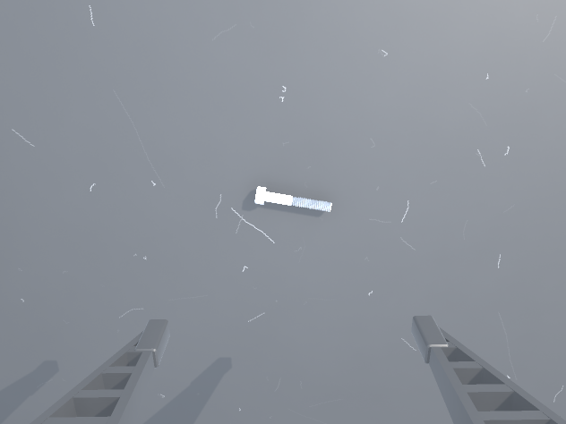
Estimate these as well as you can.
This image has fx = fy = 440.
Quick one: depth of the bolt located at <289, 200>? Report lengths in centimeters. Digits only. 21.6
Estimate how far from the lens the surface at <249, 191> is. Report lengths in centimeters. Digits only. 22.1
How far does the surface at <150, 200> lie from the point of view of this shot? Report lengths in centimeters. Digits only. 22.4
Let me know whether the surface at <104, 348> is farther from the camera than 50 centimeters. no
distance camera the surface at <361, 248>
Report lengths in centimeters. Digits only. 23.2
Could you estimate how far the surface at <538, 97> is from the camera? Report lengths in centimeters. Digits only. 20.3
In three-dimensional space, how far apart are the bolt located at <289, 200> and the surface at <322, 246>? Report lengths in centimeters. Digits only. 3.3
